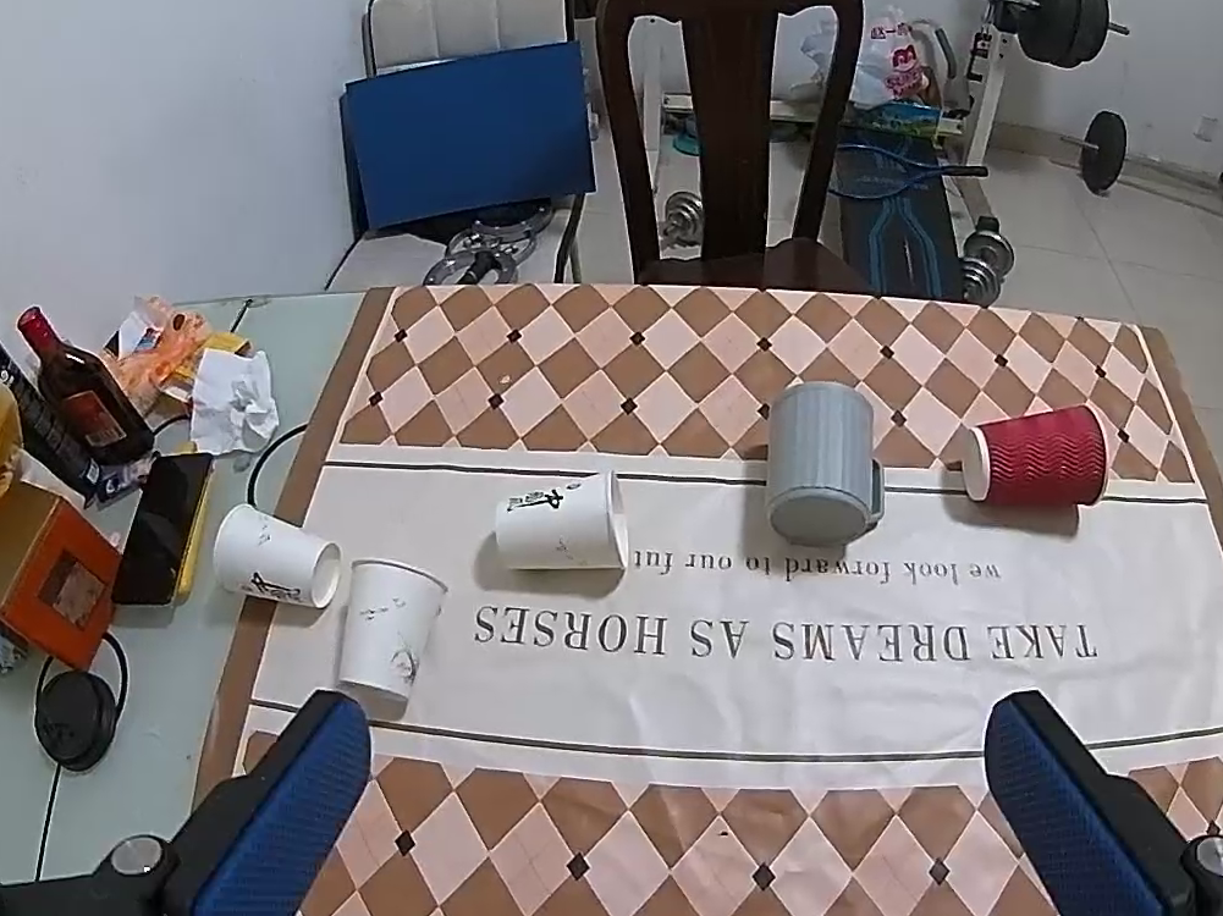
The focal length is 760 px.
**In which direction, rightward or leftward from the camera, would a sideways sweep of the red paper cup near [1036, 461] bring it into contact with the white paper cup near [263, 555]? Return JSON.**
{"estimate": "leftward"}

**From the viewpoint of someone standing in front of the camera but facing away from the lens, on which side, left or right, does the white paper cup near [263, 555] sit relative to the grey mug? Return JSON.**
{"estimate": "left"}

**To slide the grey mug toward the red paper cup near [1036, 461], which way should I push it, right or left, from the camera's view? Return JSON.**
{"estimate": "right"}

